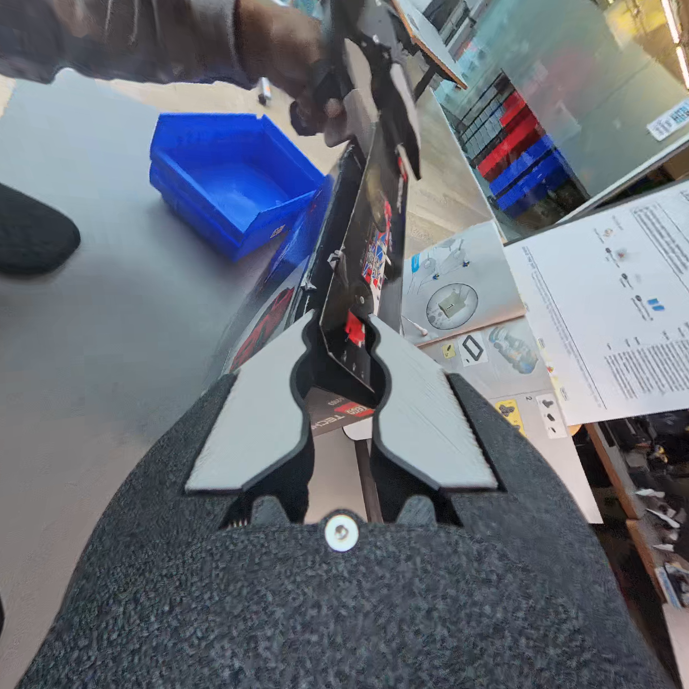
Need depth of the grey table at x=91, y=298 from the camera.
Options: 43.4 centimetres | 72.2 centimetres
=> 43.4 centimetres
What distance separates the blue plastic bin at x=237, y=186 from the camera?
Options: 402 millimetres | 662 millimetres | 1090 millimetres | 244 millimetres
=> 662 millimetres
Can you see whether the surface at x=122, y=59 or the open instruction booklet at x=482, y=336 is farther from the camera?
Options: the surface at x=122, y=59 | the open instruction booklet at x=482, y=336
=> the open instruction booklet at x=482, y=336
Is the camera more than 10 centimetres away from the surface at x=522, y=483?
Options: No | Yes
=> No
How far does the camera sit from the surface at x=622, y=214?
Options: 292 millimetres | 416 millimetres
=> 416 millimetres
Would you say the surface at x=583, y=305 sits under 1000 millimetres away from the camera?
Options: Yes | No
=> Yes
